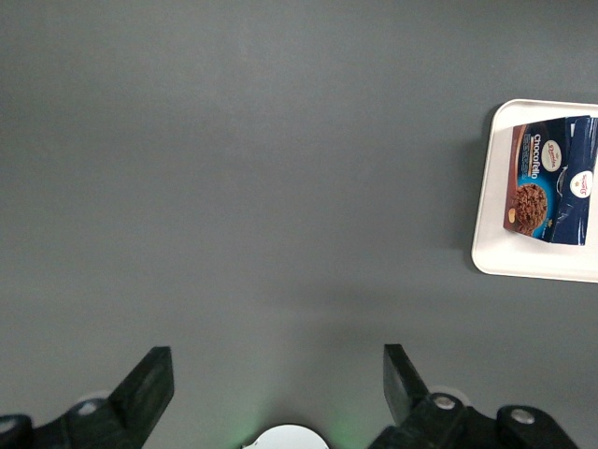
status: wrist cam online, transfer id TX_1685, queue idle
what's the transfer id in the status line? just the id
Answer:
TX_1685
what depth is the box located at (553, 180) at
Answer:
Around 44.1 cm.
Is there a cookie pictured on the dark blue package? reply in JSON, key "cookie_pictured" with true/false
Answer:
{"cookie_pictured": true}
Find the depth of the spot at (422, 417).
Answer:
9.7 cm, roughly.
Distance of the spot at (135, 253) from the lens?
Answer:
That's 59.3 cm.
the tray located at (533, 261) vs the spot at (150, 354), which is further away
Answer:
The tray located at (533, 261) is farther.
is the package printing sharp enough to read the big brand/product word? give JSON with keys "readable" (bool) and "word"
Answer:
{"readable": true, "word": "Chocofilo"}
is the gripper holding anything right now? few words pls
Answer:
no, nothing held
